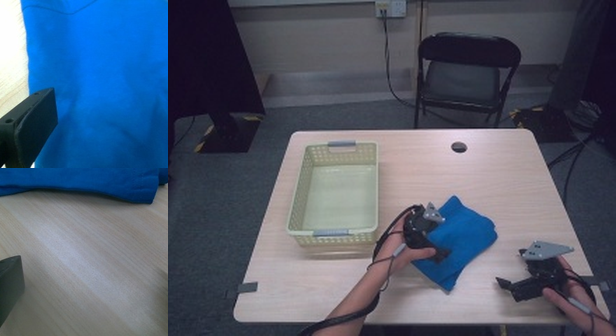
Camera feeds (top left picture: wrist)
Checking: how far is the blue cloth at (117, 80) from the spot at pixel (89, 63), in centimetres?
3 centimetres

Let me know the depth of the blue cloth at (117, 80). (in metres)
0.11 metres

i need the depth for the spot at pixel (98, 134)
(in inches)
4 inches

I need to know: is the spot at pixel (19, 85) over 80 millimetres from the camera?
Yes

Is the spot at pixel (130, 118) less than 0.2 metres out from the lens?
Yes

